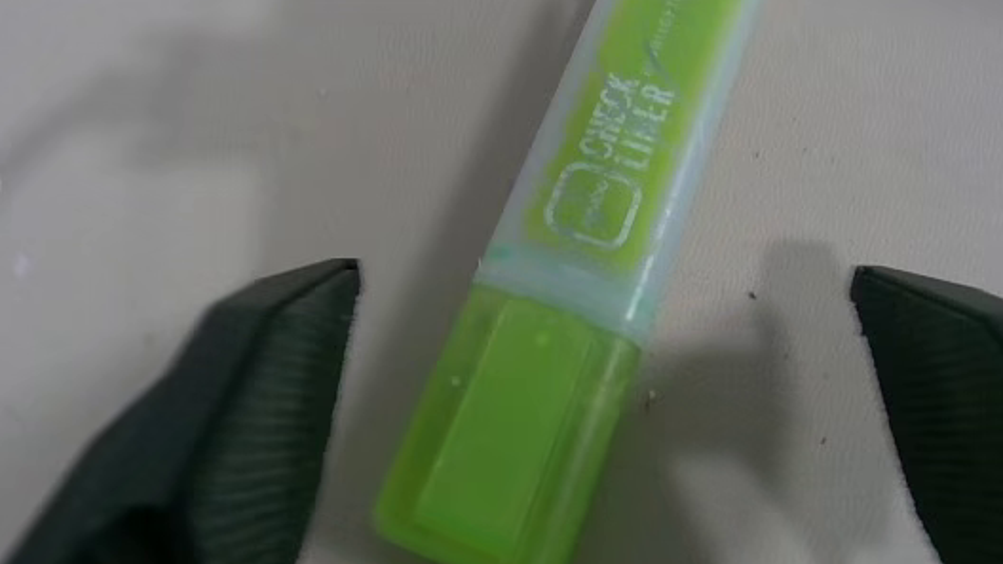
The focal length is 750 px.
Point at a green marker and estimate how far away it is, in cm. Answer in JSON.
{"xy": [496, 468], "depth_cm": 8.8}
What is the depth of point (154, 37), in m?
0.14
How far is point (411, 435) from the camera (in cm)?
9.2
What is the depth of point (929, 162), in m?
0.13
